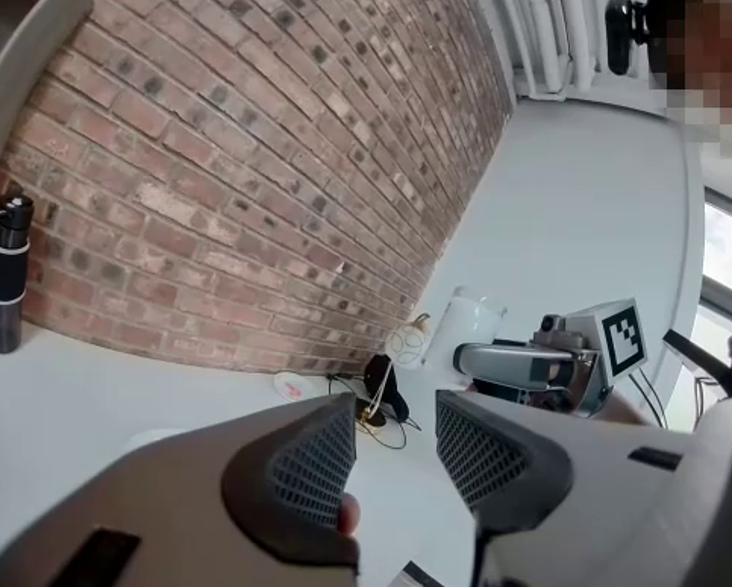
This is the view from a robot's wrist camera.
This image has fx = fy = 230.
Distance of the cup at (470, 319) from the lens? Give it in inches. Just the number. 7.2
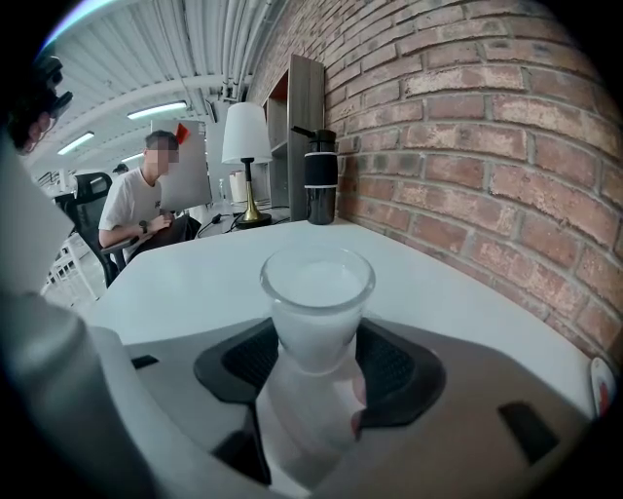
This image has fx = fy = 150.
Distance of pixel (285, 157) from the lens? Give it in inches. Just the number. 24.1
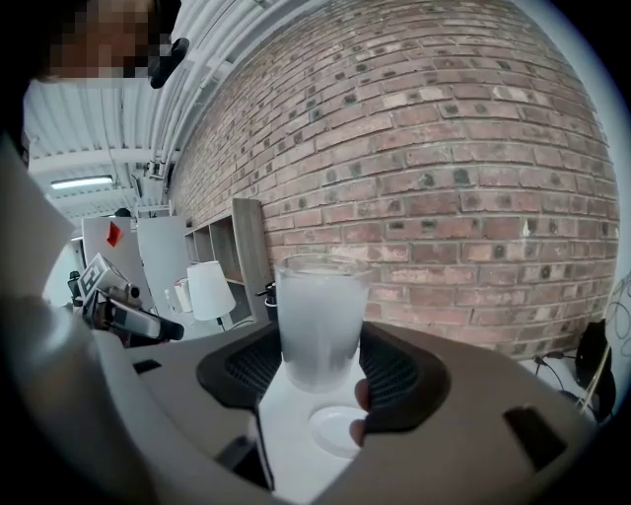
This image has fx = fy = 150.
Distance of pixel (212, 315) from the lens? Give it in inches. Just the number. 15.8
